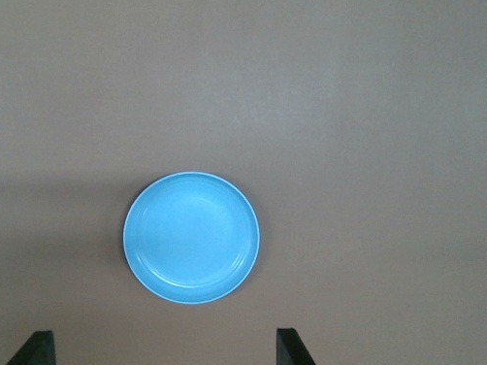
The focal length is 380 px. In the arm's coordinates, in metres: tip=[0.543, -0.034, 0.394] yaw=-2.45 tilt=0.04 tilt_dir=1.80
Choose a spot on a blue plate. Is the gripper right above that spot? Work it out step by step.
Blue plate: at (191, 239)
Where the gripper would land: (185, 198)
Offset right in the image ≈ 0.009 m
Offset up in the image ≈ -0.062 m
Image right, in the arm's axes = (cos(yaw), sin(yaw)) = (cos(-2.45), sin(-2.45)) = (-0.770, -0.638)
Image up, in the arm's axes = (-sin(yaw), cos(yaw)) = (0.638, -0.770)
Move = offset right × image right + offset up × image up = 0.009 × (-0.770, -0.638) + (-0.062) × (0.638, -0.770) = (-0.046, 0.042) m
New position = tip + move = (0.543, -0.034) + (-0.046, 0.042) = (0.497, 0.008) m
Distance to move = √((-0.046)² + 0.042²) = 0.062 m
Lined up (within 0.02 m)? 0.062 ≥ 0.02, so no
